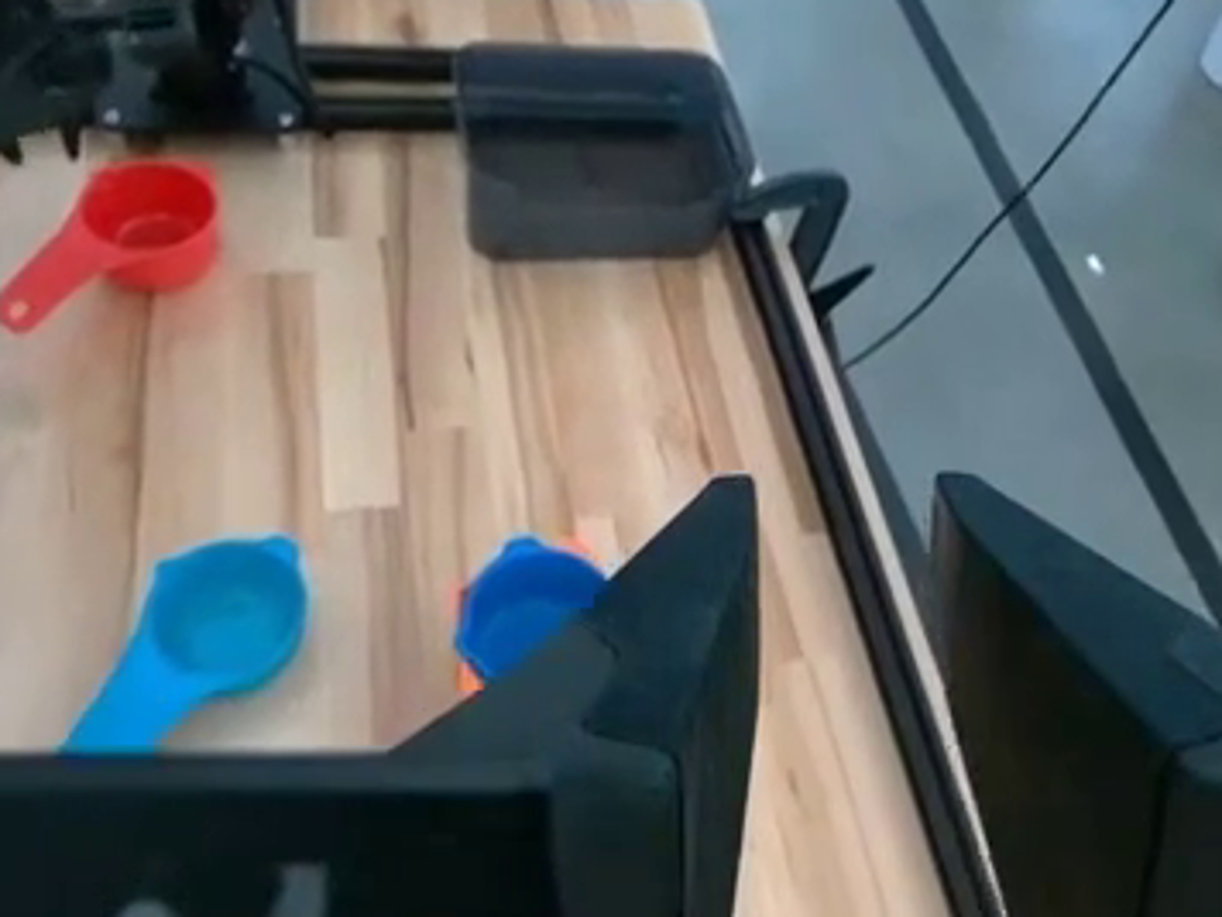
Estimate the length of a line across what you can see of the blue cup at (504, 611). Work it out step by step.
Real span: about 7.5 cm
Edge pixels: (456, 651), (576, 553)
Span in the image = sqrt((576 - 456)^2 + (651 - 553)^2) = 155 px
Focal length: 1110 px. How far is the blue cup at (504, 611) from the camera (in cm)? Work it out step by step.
Depth = focal length * real span / span in the image = 1110 * 7.5 / 155 = 53.7 cm
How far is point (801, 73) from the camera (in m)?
2.438
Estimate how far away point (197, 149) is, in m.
0.752
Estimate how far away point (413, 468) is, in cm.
64.9
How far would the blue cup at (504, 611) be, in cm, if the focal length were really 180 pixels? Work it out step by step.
Depth = focal length * real span / span in the image = 180 * 7.5 / 155 = 8.7 cm
